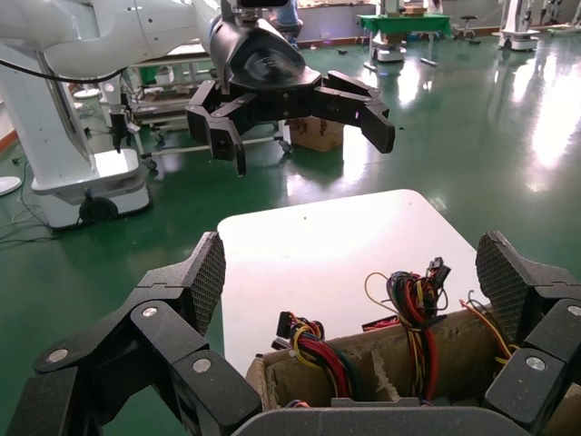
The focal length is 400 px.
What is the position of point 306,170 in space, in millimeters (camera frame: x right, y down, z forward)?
(122, -350, 2922)

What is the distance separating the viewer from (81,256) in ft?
7.32

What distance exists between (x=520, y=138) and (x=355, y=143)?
1.38 meters

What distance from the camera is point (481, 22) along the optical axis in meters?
6.43

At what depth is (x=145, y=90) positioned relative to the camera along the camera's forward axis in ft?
11.38

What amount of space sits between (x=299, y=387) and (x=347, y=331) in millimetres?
371

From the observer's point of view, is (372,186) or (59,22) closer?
(59,22)

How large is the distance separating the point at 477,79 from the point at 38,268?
4.73 metres

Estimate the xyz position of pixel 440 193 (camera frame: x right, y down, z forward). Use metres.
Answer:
(0.980, -0.157, 2.509)

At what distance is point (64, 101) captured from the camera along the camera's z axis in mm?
2093

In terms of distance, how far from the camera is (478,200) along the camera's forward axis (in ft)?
7.89

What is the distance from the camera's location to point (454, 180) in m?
2.65

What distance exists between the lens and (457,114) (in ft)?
12.07

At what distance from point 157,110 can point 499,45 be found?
5.65m

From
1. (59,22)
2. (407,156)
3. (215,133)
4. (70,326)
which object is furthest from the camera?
(407,156)

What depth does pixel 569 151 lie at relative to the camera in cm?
288.7

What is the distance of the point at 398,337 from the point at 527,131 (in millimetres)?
3573

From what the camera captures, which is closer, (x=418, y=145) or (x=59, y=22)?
(x=59, y=22)

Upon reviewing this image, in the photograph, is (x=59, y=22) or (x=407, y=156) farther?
(x=407, y=156)

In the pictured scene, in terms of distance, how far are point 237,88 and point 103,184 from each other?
2242 mm

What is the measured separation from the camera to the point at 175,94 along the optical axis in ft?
11.05

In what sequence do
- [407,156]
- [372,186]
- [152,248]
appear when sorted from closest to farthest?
[152,248] → [372,186] → [407,156]

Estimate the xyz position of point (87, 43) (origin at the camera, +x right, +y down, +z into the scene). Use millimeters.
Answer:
(-256, -222, 523)
